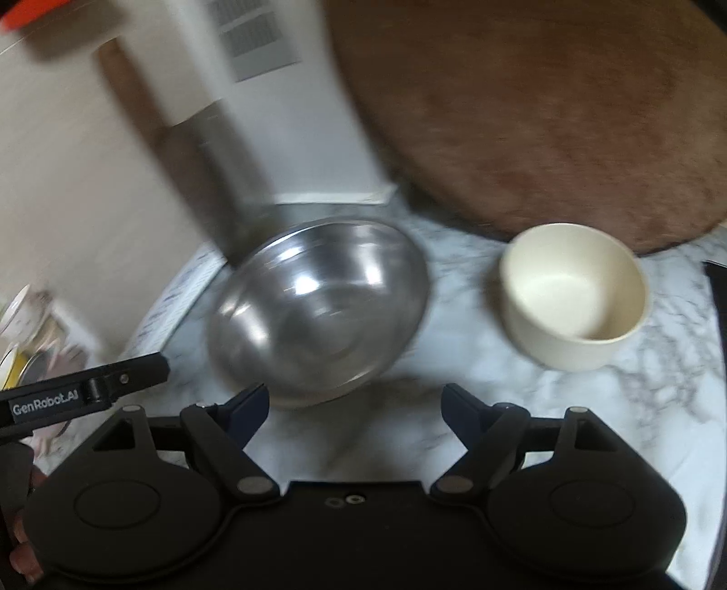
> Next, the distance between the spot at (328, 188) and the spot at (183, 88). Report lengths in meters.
0.183 meters
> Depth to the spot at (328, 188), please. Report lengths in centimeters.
33.0 centimeters
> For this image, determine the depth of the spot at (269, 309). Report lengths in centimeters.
30.5 centimeters
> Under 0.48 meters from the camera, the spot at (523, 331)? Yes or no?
Yes
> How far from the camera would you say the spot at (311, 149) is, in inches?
11.7 inches
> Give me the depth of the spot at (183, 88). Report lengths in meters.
0.237 meters
